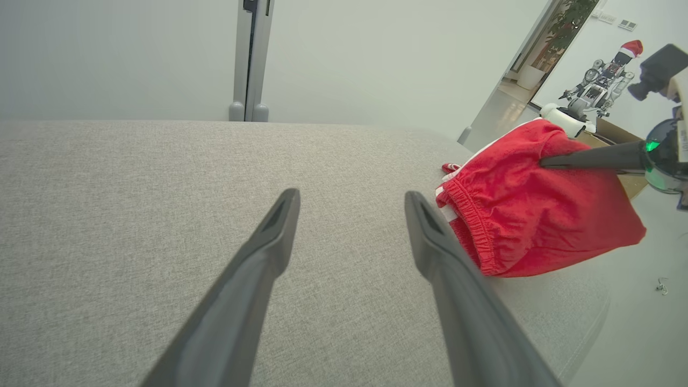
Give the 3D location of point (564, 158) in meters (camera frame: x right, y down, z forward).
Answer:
(0.227, -0.027, 0.261)

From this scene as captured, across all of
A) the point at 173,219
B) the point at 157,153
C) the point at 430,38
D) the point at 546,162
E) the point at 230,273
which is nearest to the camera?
the point at 230,273

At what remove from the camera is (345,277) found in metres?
0.244

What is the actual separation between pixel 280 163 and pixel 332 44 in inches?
21.11

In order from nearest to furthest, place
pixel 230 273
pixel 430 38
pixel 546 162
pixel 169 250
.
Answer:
pixel 230 273 → pixel 169 250 → pixel 546 162 → pixel 430 38

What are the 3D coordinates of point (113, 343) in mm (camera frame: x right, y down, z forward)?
(-145, 101, 157)

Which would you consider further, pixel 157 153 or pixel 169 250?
pixel 157 153

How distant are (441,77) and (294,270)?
986 millimetres

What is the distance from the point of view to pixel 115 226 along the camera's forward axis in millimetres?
212

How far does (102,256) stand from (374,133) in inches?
18.02

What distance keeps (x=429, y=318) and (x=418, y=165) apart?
0.909ft

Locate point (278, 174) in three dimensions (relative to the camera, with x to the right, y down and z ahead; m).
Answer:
(-0.080, -0.013, 0.326)

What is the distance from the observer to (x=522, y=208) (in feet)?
0.893

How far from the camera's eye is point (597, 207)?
0.797 feet

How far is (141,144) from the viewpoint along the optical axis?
30.1 centimetres

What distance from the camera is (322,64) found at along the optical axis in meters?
0.758

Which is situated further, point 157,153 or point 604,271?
point 604,271

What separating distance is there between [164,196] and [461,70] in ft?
3.554

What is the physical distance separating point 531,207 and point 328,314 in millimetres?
232

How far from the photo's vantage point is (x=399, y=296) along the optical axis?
248mm

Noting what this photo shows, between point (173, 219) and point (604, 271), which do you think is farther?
point (604, 271)

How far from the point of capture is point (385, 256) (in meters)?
0.277

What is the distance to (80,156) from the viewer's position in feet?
0.851
